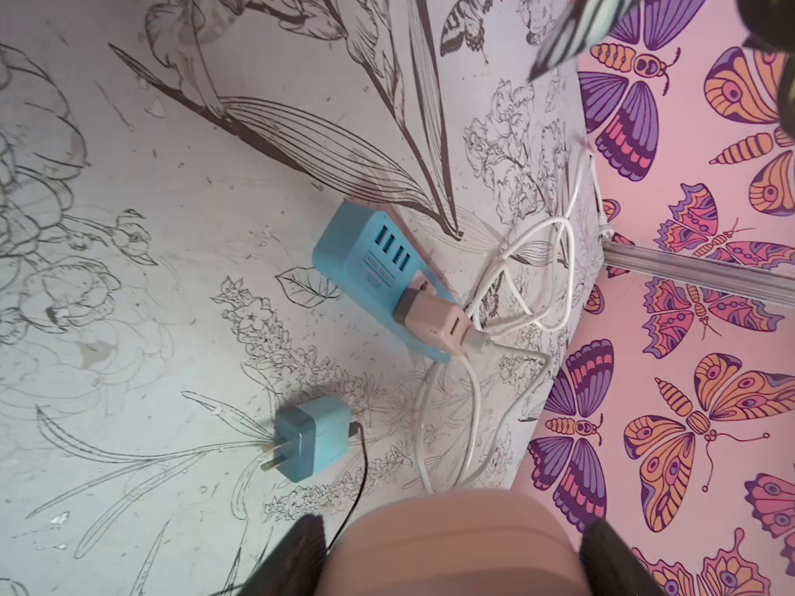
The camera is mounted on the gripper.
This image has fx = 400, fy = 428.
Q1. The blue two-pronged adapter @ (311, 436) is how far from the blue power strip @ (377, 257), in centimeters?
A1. 11.7

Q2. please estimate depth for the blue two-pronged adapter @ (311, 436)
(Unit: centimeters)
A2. 26.3

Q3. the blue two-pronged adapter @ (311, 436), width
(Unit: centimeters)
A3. 5.1

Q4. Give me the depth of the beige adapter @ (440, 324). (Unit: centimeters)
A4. 27.1

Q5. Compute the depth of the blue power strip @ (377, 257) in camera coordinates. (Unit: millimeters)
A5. 265

